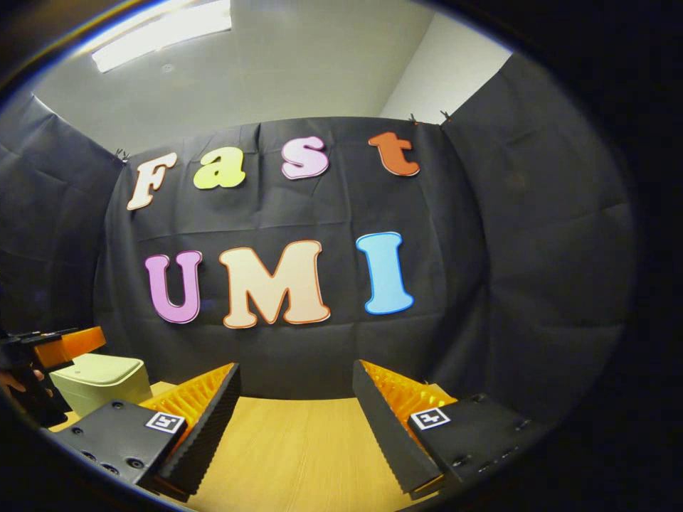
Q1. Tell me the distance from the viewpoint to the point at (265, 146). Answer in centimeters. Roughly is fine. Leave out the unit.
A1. 87

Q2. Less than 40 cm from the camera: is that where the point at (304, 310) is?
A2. Nope

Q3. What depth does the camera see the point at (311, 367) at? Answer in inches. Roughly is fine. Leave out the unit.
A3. 27

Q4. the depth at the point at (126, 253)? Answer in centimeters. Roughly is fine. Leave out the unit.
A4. 66

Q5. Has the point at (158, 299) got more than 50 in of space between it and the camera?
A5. Nope

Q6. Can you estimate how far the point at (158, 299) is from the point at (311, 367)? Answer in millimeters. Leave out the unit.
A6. 657

